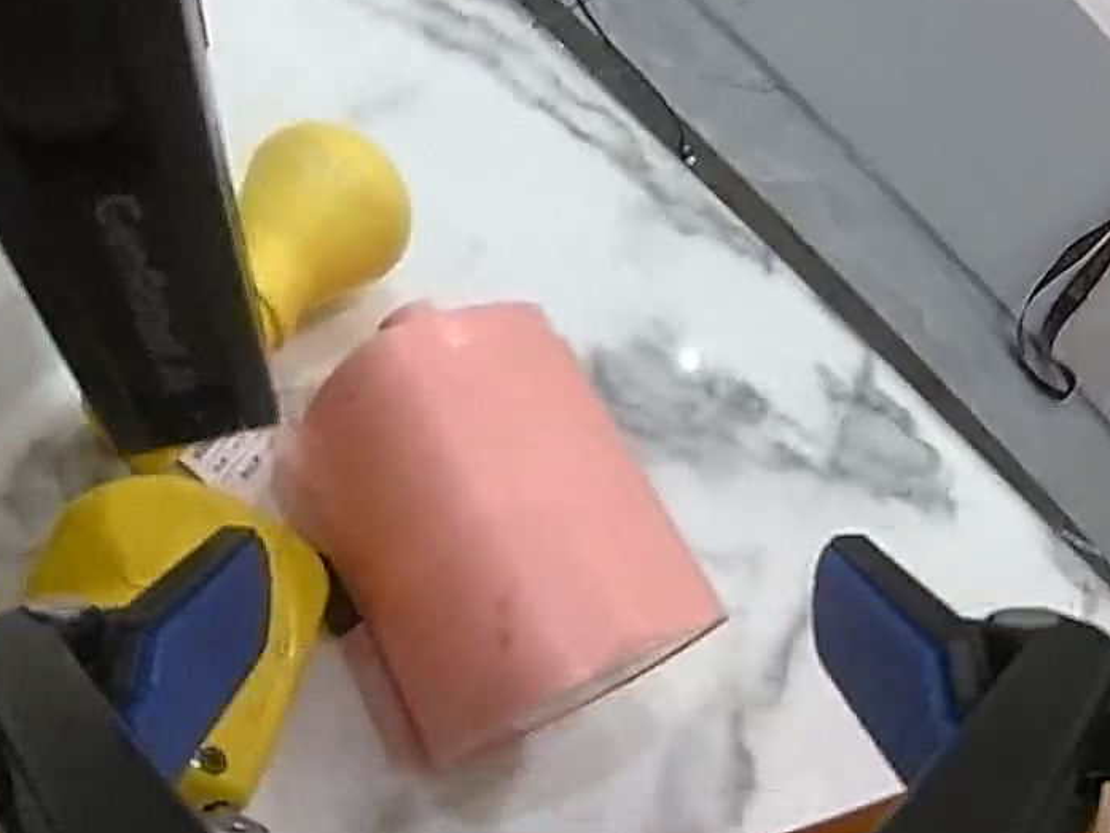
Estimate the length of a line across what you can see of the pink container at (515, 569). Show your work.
Real size: about 5.7 cm
Edges: (347, 589), (620, 436)
Size in the image = sqrt((620 - 347)^2 + (589 - 436)^2) = 313 px
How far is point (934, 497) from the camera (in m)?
0.341
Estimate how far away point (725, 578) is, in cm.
28.3
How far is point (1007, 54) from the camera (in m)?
1.135
